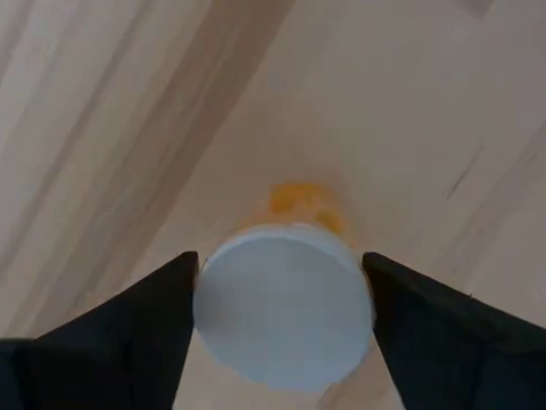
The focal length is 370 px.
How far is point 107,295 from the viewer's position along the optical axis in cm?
16.3

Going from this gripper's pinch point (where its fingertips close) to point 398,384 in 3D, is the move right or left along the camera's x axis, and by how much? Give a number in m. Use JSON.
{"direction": "right", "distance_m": 0.026}

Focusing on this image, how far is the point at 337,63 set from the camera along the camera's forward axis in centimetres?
14.9

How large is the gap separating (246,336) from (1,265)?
13.4cm

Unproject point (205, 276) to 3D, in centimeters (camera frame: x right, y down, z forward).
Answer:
(-1.7, 1.7, 9.0)

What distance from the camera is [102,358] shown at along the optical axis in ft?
0.17

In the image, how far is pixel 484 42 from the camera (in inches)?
5.90

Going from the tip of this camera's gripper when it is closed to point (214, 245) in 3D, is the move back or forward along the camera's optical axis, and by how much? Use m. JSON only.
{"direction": "forward", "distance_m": 0.051}

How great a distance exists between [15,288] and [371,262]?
0.520 ft

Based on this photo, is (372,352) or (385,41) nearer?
(385,41)

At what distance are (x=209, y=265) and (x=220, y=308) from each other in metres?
0.01

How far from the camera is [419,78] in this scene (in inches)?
5.96

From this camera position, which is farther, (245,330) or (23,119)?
(23,119)

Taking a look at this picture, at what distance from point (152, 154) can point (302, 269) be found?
0.308 ft

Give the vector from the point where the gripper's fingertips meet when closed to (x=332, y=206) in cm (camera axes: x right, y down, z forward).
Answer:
(2.1, -1.9, 4.8)

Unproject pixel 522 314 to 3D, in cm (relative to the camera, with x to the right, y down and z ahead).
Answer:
(11.3, 5.0, 17.1)

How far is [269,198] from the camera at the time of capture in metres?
0.16

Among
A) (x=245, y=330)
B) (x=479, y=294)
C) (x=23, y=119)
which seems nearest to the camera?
(x=245, y=330)

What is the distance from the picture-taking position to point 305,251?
88 mm

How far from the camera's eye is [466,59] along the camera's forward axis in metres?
0.15

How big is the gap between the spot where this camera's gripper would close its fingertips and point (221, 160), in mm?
65

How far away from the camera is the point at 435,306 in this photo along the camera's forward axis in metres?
0.07

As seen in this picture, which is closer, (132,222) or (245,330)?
(245,330)

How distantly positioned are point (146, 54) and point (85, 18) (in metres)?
0.03

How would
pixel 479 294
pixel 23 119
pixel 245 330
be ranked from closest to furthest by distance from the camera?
1. pixel 245 330
2. pixel 23 119
3. pixel 479 294

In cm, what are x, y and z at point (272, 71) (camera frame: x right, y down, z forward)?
(0.0, -5.4, 14.9)

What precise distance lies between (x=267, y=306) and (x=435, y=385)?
3.9 centimetres
